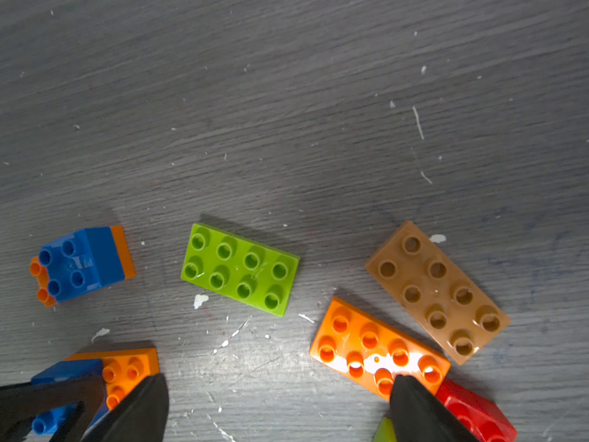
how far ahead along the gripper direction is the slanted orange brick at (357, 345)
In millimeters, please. Roughly 47 millimeters.
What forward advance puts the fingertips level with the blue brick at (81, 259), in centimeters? Roughly 7.1 centimeters.
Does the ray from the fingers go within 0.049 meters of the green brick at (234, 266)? Yes.
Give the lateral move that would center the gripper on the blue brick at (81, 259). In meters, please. 0.113 meters left.
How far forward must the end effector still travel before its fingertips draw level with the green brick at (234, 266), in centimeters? Roughly 7.2 centimeters.
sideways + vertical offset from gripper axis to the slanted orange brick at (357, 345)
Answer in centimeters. 3.5 centimeters right and 3.4 centimeters down.
